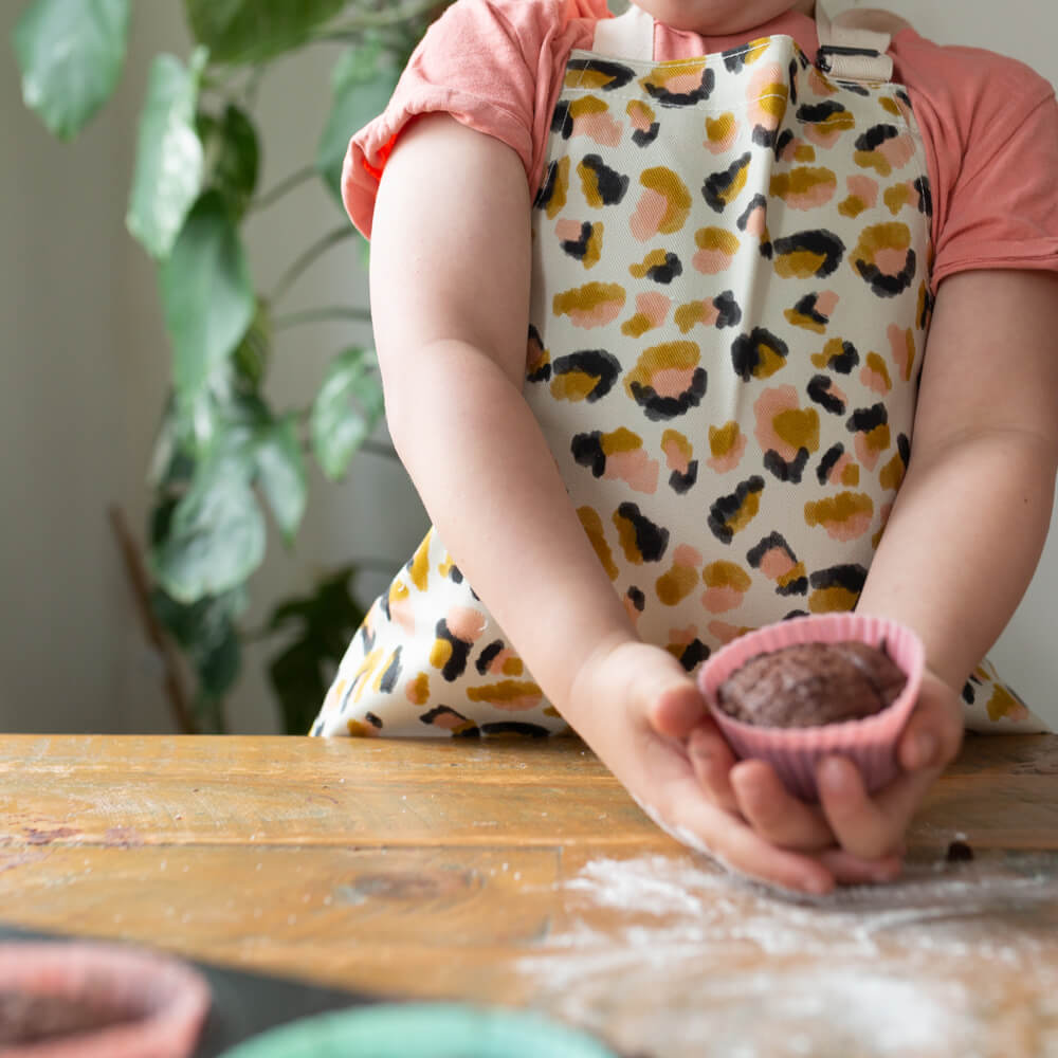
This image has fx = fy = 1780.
[INFO] width of the pink silicone muffin cup at (830, 736) in scene (centimeters): 6.7
[INFO] the pink silicone muffin cup at (830, 736) z-depth (centimeters): 56.5
